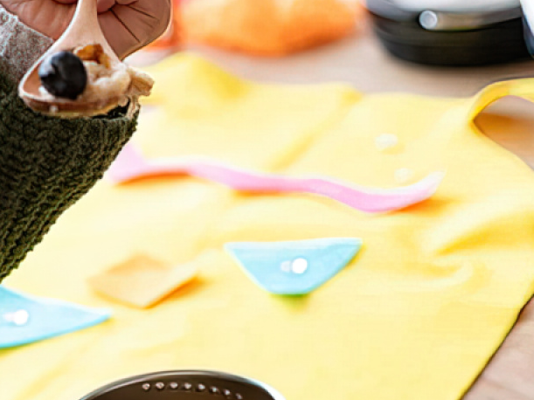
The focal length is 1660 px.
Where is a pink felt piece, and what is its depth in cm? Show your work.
Position in the image: (273, 183)
Endpoints: (113, 162), (427, 196)
Size in pixels = √((427 − 113)² + (196 − 162)²) = 316 px
Real size ≈ 17.8 cm
Distance from the camera = focal length × real size / size in pixels = 1660 × 17.8 / 316 = 93.5 cm
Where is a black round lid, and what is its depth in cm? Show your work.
Position in the image: (450, 11)
Endpoints: (366, 6), (522, 18)
Size in pixels = √((522 − 366)² + (18 − 6)²) = 156 px
Real size ≈ 9.9 cm
Distance from the camera = focal length × real size / size in pixels = 1660 × 9.9 / 156 = 105.3 cm
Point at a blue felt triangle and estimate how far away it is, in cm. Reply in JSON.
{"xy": [25, 320], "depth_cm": 84.4}
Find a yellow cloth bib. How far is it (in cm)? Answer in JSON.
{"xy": [326, 337], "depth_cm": 79.9}
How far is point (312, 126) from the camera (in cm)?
100.2
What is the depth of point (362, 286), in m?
0.83
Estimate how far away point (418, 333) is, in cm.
79.0
